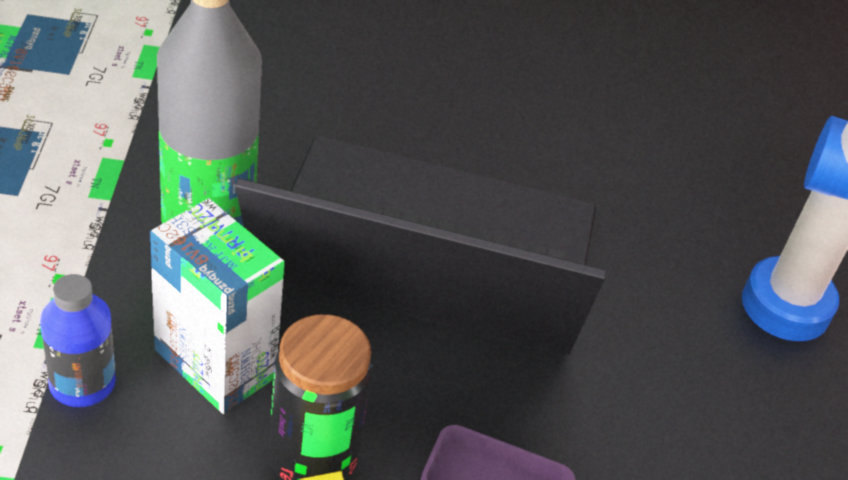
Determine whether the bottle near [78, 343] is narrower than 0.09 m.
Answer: Yes.
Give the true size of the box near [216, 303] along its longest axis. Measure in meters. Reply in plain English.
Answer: Somewhere around 0.184 m.
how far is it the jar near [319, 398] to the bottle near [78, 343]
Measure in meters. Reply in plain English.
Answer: About 0.216 m.
